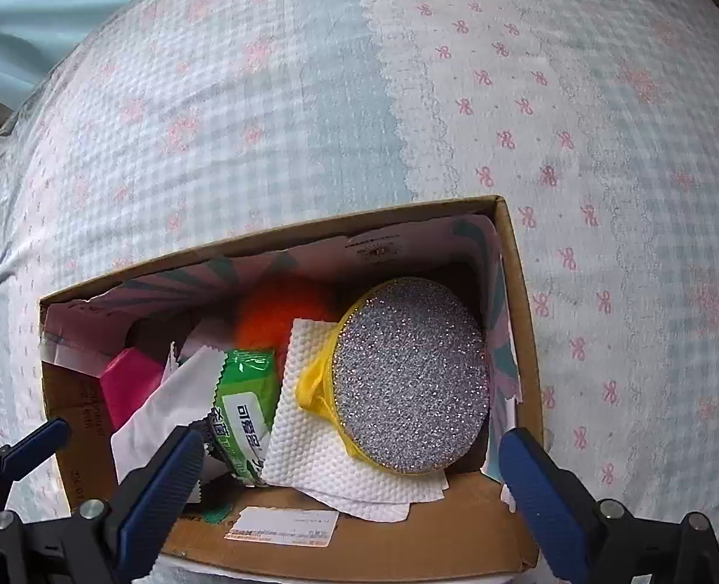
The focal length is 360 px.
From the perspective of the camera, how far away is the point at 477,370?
20.1cm

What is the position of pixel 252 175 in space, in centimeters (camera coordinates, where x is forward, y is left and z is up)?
(28.2, 8.7, 9.8)

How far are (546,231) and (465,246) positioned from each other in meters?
0.080

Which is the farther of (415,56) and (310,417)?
(415,56)

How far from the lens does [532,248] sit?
0.745 feet

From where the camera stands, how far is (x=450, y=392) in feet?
0.624

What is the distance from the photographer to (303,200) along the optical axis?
0.269 meters

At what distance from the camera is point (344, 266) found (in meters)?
0.199

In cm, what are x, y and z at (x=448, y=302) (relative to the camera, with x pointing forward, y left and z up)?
(20.7, -5.2, -0.5)

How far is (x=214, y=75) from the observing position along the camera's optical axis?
306 mm

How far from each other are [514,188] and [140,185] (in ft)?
1.123

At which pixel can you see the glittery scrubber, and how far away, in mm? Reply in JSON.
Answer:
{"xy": [410, 388], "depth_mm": 184}

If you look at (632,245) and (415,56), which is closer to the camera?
(632,245)

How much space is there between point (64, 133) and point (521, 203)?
606 mm

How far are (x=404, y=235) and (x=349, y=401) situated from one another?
8.7 cm

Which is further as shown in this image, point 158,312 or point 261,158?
point 261,158

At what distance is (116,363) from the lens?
0.216 m

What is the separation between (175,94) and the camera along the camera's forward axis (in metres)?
0.317
